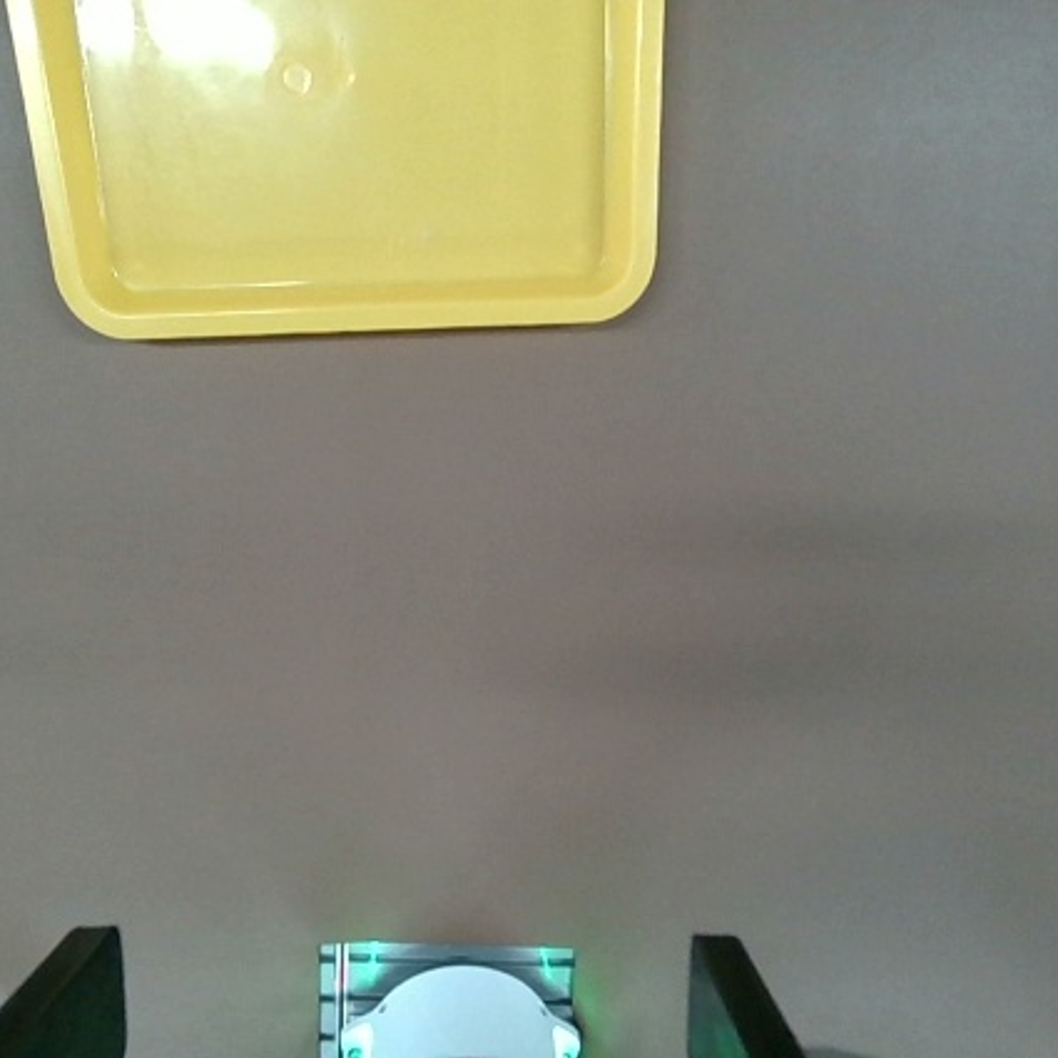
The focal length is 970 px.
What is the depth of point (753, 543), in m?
0.633
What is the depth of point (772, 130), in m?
0.542
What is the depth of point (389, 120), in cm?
53.2
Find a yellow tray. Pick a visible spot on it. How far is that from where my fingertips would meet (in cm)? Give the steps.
Where the fingertips would meet: at (415, 952), depth ~ 16.4 cm
Yellow tray: at (339, 150), depth ~ 53.7 cm
Ahead = object depth - fingertip depth = 53.7 - 16.4 = 37.3 cm
Right of the fingertips ~ -6.7 cm
Down from the fingertips ~ -31.2 cm
Distance = sqrt(ahead**2 + right**2 + down**2) = sqrt(37.3**2 + (-6.7)**2 + (-31.2)**2) = 49.1 cm
